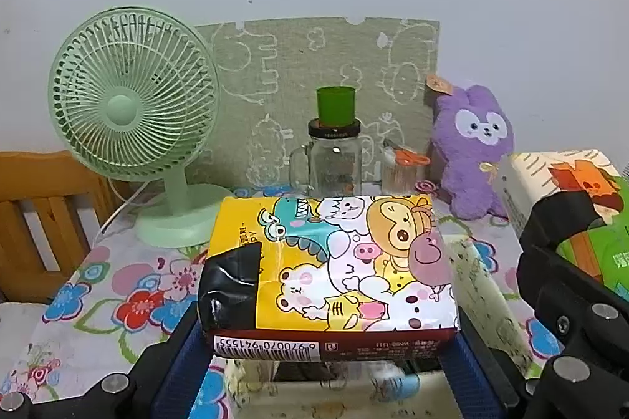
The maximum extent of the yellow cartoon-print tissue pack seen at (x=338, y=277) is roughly 72 mm.
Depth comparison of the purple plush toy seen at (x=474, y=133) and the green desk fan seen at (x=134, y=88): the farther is the purple plush toy.
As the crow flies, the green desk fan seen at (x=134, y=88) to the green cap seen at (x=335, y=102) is 248 mm.
